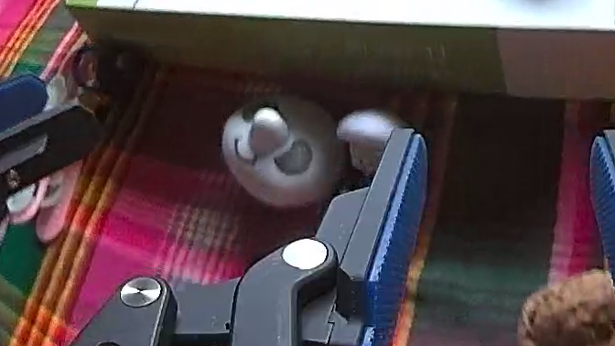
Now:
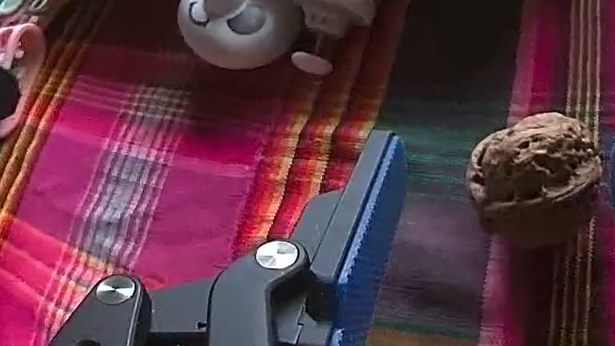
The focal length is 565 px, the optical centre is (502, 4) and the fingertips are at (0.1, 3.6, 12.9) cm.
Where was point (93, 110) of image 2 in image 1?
[139, 225]
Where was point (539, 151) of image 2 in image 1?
[586, 316]
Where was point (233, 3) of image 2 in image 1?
[279, 141]
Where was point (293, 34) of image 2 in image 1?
[338, 170]
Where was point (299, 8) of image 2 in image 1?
[344, 147]
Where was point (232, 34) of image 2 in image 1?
[279, 173]
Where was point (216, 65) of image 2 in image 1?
[263, 200]
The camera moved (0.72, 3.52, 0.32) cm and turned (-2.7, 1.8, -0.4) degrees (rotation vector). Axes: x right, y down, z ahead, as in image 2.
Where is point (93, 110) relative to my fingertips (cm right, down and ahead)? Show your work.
Same point in image 1: (139, 225)
Lens distortion: too large to triangulate
Depth ≈ 16.0 cm
Right of the camera ≈ -14.6 cm
Down from the camera ≈ 3.8 cm
From the fingertips = (right, down, depth) - fingertips = (-14.6, 3.8, 16.0) - (0.1, 3.6, 12.9) = (-14.7, 0.2, 3.1) cm
Between the fingers? no
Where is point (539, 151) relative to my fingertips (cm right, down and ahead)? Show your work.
Same point in image 1: (586, 316)
Lens distortion: too large to triangulate
Depth ≈ 11.0 cm
Right of the camera = (x - centre x) × depth / focal length = (539 - 502) × 11.0 / 565 = 0.7 cm
Down from the camera = (y - centre y) × depth / focal length = (151 - 4) × 11.0 / 565 = 2.9 cm
From the fingertips = (right, down, depth) - fingertips = (0.7, 2.9, 11.0) - (0.1, 3.6, 12.9) = (0.6, -0.7, -1.9) cm
Between the fingers? maybe
